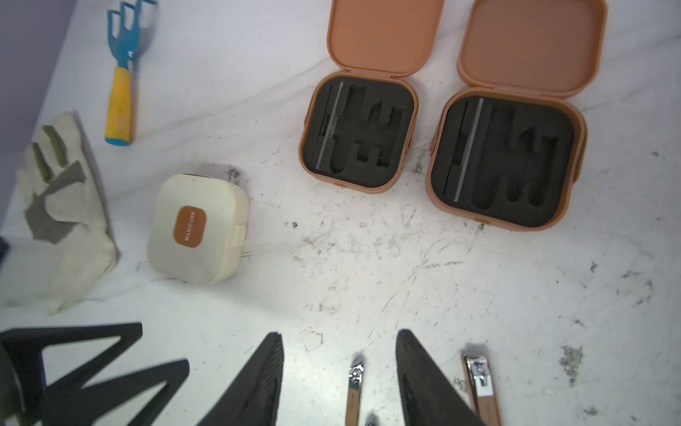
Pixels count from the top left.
I'm aiming for the smooth rounded-square cream case at pixel (199, 228): left or right from here?
1) left 2) right
Answer:
1)
How much reach is still needed along the approach axis to get level with the smooth rounded-square cream case at pixel (199, 228)?
1) 259 millimetres 2) 158 millimetres 3) 424 millimetres 4) 695 millimetres
Answer:
2)
